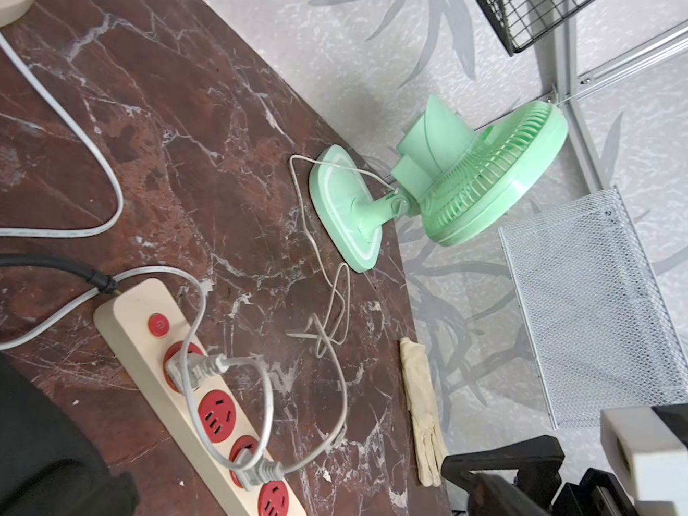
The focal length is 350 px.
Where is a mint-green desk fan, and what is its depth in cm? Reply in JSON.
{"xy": [462, 174], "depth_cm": 48.2}
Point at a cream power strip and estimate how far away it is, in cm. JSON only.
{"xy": [142, 324], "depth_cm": 24.7}
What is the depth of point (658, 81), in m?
0.645
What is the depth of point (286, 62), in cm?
58.4
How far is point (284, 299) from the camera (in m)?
0.427
